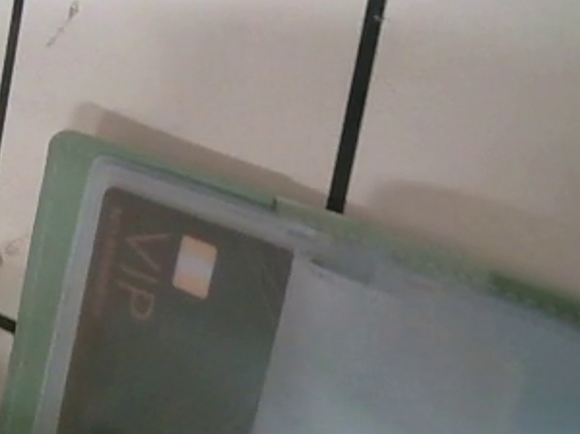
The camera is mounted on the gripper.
Estimate the distance from the camera to the spot at [132, 289]. Measure in centimetres. Round it. Answer: 17 centimetres
Guess how far the spot at [115, 177] is from the lens. Measure in centimetres. Round it. Answer: 18 centimetres
The spot at [156, 20] is how far from the camera? Measure in centimetres. Round it. Answer: 17 centimetres
Does the spot at [191, 51] lie farther from the camera than the spot at [482, 186]? Answer: yes
What depth would a depth sensor at the camera report for the spot at [295, 421]? Measure in centimetres. Round it. Answer: 15 centimetres
